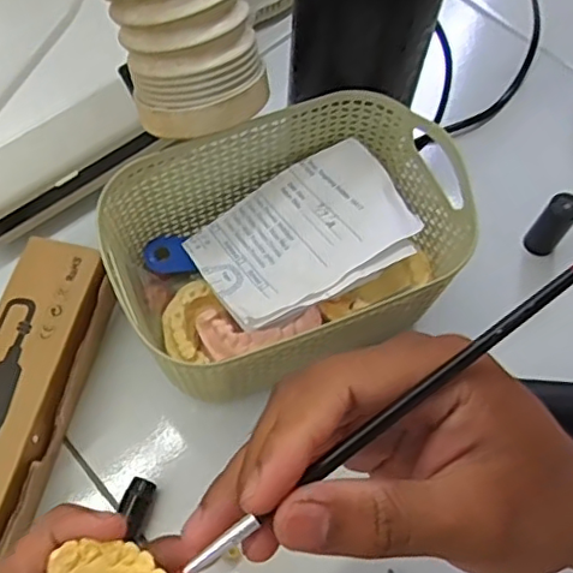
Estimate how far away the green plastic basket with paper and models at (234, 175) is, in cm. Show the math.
Opposite edges: (117, 302), (470, 184)
True span ≈ 19.4 cm
Span in pixels = √((470 - 117)² + (302 - 184)²) = 372 px
Focal length ≈ 680 px
Depth = focal length × true span / span in pixels = 680 × 19.4 / 372 = 35.5 cm
